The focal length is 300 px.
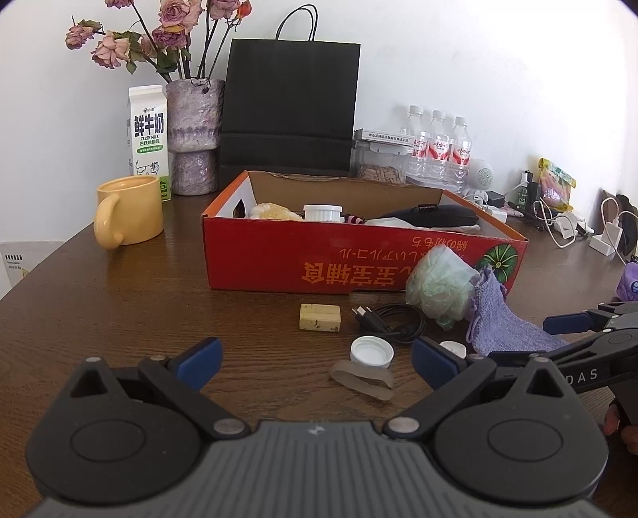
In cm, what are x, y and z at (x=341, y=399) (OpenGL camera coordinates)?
(1.4, -8.1, -16.8)

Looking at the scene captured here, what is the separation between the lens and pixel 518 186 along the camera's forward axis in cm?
66.8

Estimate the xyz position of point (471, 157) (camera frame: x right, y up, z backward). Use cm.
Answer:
(40.2, 28.3, -66.9)

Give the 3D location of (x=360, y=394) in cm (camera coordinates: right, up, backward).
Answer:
(2.7, -8.0, -17.3)

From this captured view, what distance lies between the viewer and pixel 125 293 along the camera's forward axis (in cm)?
24.2

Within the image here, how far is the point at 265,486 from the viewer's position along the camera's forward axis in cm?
4.1

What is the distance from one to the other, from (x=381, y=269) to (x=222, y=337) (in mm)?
146

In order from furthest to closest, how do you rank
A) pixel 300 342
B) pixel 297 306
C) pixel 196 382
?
pixel 297 306 → pixel 300 342 → pixel 196 382

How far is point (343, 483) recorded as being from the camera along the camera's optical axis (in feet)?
0.14

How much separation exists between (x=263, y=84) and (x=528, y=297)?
55.4 cm

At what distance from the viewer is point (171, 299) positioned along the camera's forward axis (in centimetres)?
24.4

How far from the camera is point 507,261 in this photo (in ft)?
0.88

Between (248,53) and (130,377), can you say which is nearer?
(130,377)

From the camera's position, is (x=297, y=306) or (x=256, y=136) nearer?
(x=297, y=306)

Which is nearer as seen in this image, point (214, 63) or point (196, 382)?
point (196, 382)

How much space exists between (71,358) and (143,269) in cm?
14.4

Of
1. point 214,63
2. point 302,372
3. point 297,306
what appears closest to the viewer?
point 302,372

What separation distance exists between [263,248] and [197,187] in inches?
15.57

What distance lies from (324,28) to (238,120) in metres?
0.31

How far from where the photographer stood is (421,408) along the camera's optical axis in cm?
6.4

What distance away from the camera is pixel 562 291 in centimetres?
31.8

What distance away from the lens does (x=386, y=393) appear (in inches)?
6.76

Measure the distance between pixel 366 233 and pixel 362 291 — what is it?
0.06 meters
